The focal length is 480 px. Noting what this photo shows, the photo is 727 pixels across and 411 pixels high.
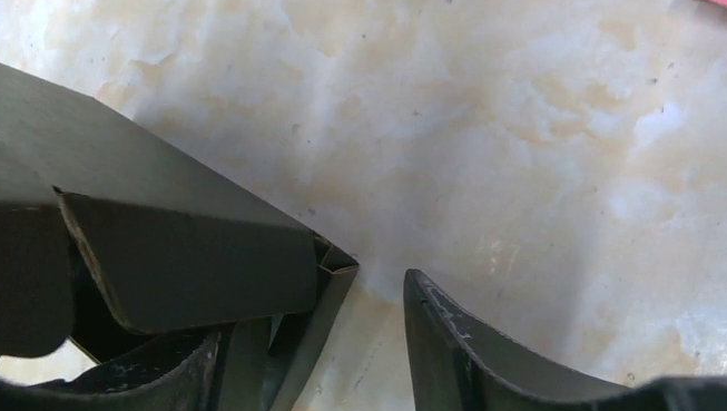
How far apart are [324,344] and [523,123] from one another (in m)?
0.10

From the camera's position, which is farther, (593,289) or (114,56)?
(114,56)

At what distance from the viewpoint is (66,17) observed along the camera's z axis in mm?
239

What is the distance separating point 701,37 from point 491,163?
6.2cm

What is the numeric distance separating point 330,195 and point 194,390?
105mm

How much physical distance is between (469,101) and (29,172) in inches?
4.67

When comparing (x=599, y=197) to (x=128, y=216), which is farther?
(x=599, y=197)

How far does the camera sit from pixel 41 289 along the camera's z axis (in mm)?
65

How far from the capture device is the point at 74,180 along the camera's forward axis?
77 millimetres

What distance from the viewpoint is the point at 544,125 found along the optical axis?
14.2 centimetres

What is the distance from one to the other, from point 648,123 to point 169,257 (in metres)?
0.12

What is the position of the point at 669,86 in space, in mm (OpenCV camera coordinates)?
(82, -32, 130)

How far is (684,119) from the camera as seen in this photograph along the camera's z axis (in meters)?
0.13

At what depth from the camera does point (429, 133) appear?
156mm

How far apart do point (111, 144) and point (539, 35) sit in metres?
0.12

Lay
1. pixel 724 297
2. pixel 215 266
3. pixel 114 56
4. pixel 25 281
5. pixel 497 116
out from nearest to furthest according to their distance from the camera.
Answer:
1. pixel 25 281
2. pixel 215 266
3. pixel 724 297
4. pixel 497 116
5. pixel 114 56

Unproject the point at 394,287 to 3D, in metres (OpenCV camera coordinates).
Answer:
(0.010, 0.027, 0.155)

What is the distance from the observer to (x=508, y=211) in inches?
5.65

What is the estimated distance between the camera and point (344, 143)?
0.550 feet

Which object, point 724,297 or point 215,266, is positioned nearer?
point 215,266

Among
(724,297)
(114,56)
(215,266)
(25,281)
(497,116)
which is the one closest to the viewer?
(25,281)

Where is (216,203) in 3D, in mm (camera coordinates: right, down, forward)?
(-34, -1, 112)

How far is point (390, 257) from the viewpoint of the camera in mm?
157
